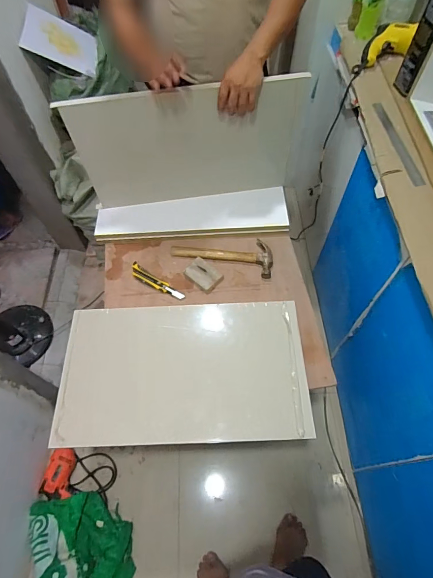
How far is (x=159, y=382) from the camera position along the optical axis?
1.051 metres

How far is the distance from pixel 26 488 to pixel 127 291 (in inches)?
28.50

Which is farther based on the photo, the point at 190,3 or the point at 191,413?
the point at 191,413

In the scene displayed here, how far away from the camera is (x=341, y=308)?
127.5cm

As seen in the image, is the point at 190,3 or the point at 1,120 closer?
the point at 190,3

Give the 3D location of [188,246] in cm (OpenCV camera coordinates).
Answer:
(-9.0, -13.5, 111.4)

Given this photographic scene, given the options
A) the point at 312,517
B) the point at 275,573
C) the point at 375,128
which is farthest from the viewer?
the point at 312,517

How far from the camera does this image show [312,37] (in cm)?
136.8

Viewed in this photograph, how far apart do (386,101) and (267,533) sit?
141.0cm

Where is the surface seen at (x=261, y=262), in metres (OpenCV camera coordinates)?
(0.138, -0.082, 1.060)

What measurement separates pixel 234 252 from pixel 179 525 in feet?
3.117

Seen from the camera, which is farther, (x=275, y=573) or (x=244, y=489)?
(x=244, y=489)

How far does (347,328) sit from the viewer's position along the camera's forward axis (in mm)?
1240

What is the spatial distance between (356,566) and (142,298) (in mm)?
1093

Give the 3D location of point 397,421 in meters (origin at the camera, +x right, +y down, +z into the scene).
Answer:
(0.498, 0.364, 0.954)

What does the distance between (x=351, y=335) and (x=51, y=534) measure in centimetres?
117.8

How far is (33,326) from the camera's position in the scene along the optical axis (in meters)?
1.445

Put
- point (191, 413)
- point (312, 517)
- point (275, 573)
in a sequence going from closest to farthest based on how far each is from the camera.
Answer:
point (275, 573) → point (191, 413) → point (312, 517)

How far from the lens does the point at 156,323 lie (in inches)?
40.29

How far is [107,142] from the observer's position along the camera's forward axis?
103.1 cm

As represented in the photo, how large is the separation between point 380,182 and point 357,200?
227 millimetres

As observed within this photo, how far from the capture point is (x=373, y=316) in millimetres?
1032

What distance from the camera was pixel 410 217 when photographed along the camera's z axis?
2.633 ft
